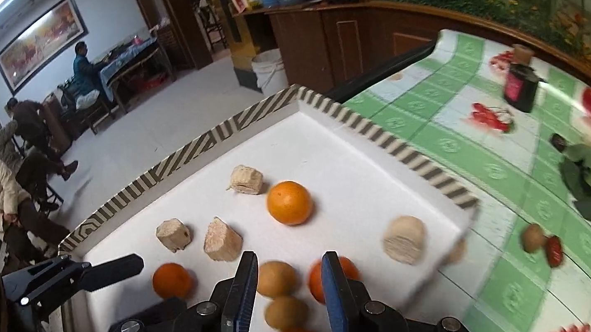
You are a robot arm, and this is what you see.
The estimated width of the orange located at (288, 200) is 0.03 meters.
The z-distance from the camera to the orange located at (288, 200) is 0.18 meters.
